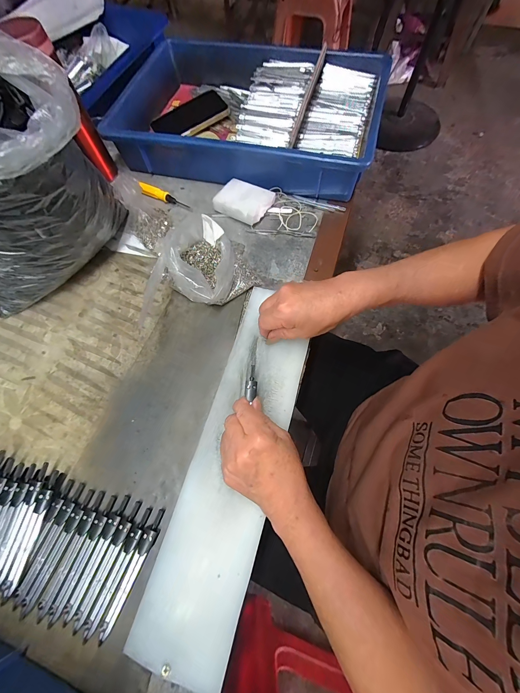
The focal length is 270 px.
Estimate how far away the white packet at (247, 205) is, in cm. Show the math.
Opposite edges: (218, 192), (266, 212)
True size across the line of sight: about 8.4 cm
Apparent size = sqrt((266 - 218)^2 + (212 - 192)^2) = 52 px
Distance = focal length * true size / apparent size = 270 * 8.4 / 52 = 43.6 cm
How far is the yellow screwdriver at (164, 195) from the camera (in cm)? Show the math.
Opposite edges: (139, 187), (190, 207)
True size across the line of sight: about 9.2 cm
Apparent size = sqrt((190 - 139)^2 + (207 - 187)^2) = 55 px
Distance = focal length * true size / apparent size = 270 * 9.2 / 55 = 45.2 cm
